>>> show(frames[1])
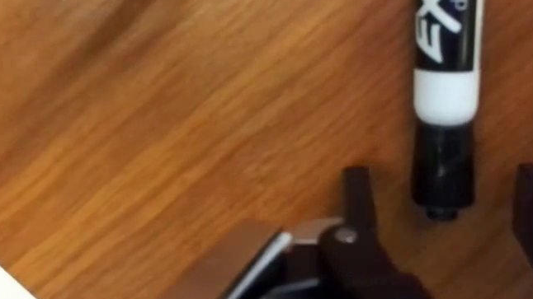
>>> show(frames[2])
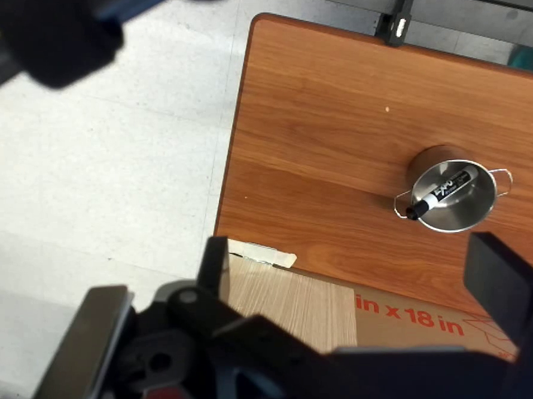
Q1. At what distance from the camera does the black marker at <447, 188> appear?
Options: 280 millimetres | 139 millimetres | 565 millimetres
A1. 565 millimetres

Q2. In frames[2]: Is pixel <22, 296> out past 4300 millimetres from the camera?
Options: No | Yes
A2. No

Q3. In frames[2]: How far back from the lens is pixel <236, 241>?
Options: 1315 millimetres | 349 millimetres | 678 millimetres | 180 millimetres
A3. 678 millimetres

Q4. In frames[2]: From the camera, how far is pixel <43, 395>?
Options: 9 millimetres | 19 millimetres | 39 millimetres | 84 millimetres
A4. 84 millimetres

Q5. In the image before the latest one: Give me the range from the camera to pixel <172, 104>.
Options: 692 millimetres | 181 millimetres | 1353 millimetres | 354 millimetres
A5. 181 millimetres

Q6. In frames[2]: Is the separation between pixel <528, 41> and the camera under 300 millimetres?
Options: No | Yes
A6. No

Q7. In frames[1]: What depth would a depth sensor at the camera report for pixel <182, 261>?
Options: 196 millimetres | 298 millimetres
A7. 196 millimetres

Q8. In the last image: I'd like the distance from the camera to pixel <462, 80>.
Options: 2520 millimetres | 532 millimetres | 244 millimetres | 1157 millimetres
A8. 532 millimetres

